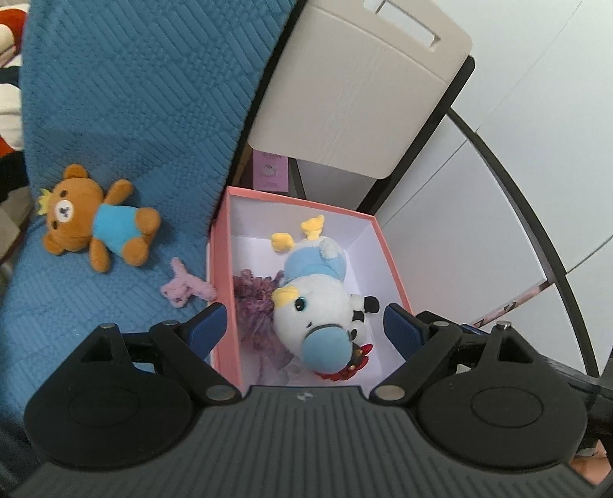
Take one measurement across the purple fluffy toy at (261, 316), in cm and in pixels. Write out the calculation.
Physical size ≈ 13.5 cm
Edges: (257, 276), (266, 361)
Size in the image = √((266 - 257)² + (361 - 276)²) = 85 px
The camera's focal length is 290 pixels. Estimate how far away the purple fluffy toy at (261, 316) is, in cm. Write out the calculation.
Distance from the camera = focal length × physical size / size in the image = 290 × 13.5 / 85 = 46.1 cm
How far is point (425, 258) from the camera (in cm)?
54.0
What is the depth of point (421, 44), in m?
0.328
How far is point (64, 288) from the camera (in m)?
0.347
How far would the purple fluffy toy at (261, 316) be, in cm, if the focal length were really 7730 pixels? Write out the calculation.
Distance from the camera = focal length × physical size / size in the image = 7730 × 13.5 / 85 = 1227.7 cm
